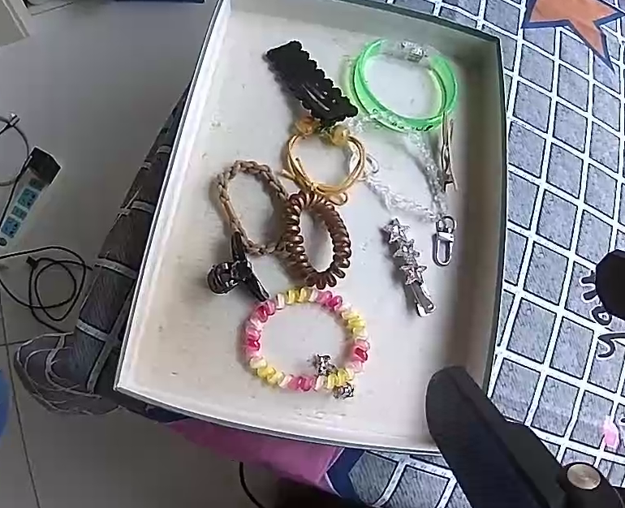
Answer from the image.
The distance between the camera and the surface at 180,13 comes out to 99.2 cm.
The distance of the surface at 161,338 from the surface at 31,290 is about 66.9 cm.
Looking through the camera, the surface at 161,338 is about 29.2 cm away.
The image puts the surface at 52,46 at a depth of 93.0 cm.
